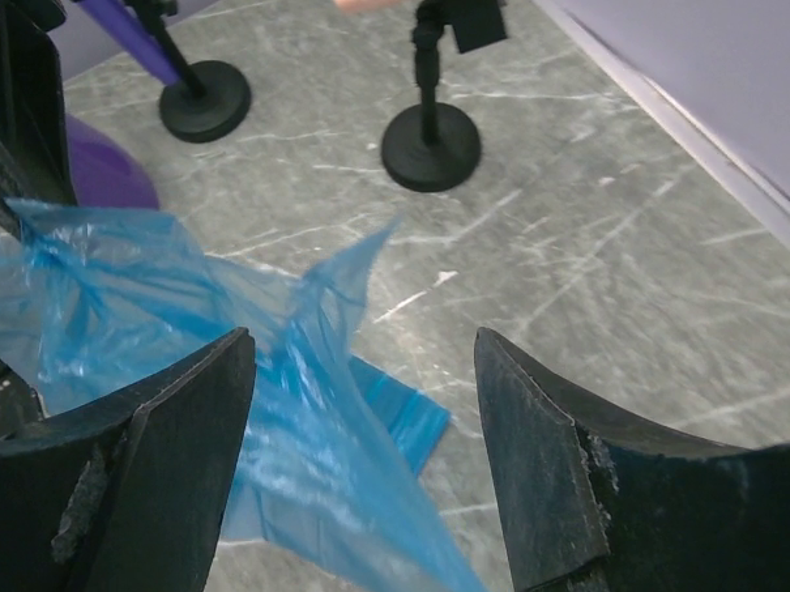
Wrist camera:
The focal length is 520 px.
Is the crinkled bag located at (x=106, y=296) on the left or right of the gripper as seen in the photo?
Left
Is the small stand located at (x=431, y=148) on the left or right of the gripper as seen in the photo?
Right
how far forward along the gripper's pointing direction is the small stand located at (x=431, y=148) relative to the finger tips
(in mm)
Approx. 377 mm
